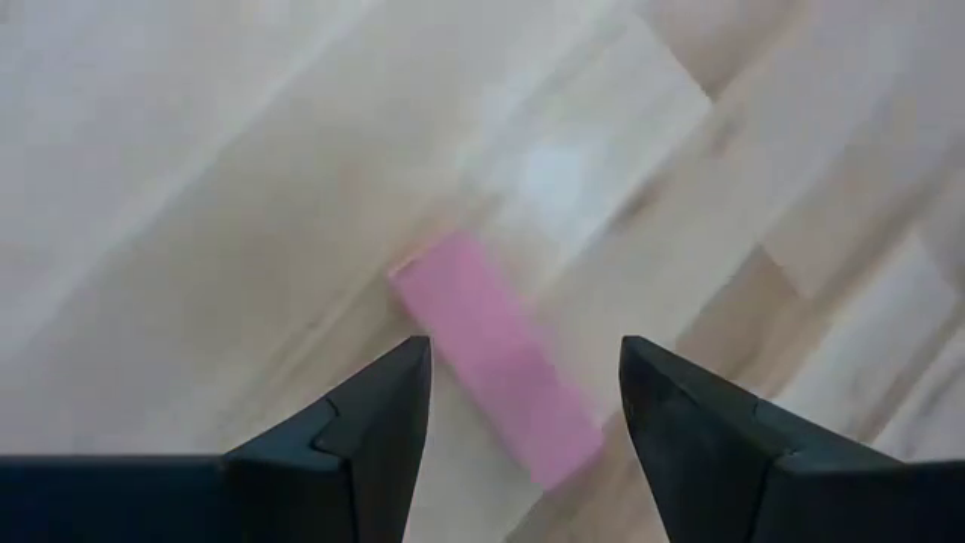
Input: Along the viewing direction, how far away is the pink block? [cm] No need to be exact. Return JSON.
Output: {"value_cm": 14}
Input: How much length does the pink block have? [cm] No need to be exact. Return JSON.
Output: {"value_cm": 8}
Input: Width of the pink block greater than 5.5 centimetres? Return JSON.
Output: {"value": false}
